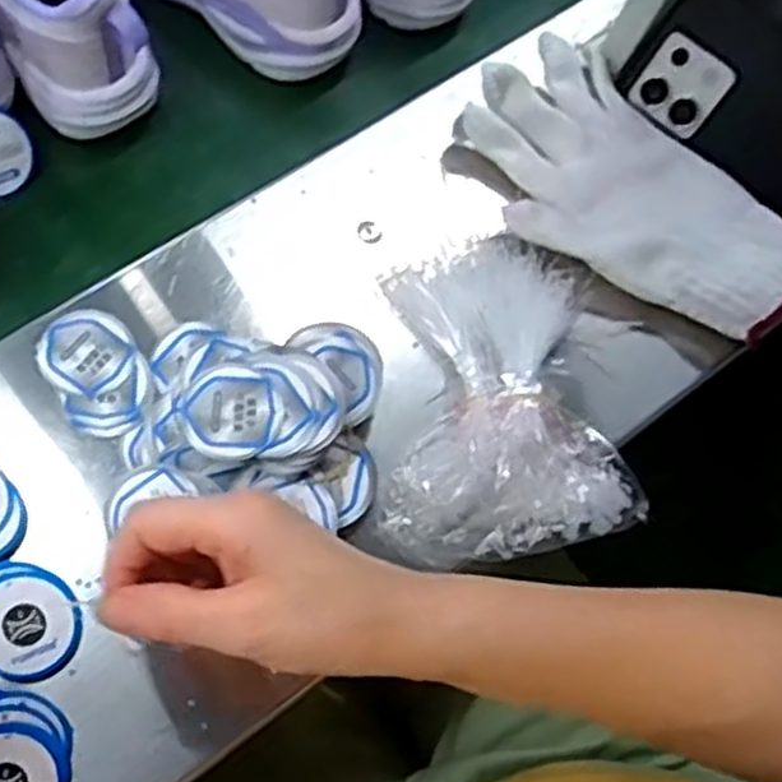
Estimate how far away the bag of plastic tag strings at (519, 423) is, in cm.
48.9
